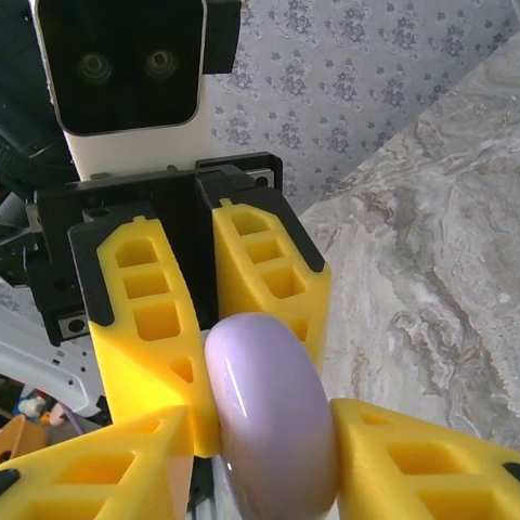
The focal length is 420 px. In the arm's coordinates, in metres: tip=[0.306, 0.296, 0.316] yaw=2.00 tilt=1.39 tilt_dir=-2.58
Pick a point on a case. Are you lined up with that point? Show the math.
Case: at (271, 406)
Going straight down, the gripper lands at: (259, 420)
Error right in the picture ≈ 0.012 m
Error up in the picture ≈ -0.007 m, after correcting for the viewing angle (in raw pixels, the point is above the landing spot)
Picture right, in the arm's axes = (cos(yaw), sin(yaw)) = (cos(2.00), sin(2.00)) = (-0.416, 0.909)
Picture up, in the arm's axes = (-sin(yaw), cos(yaw)) = (-0.909, -0.416)
Move = error right × picture right + error up × picture up = 0.012 × (-0.416, 0.909) + (-0.007) × (-0.909, -0.416) = (0.001, 0.014) m
Target = tip + move = (0.306, 0.296) + (0.001, 0.014) = (0.307, 0.310) m
Length of the move = √(0.001² + 0.014²) = 0.014 m
Lined up (within 0.02 m)? 0.014 < 0.02, so yes
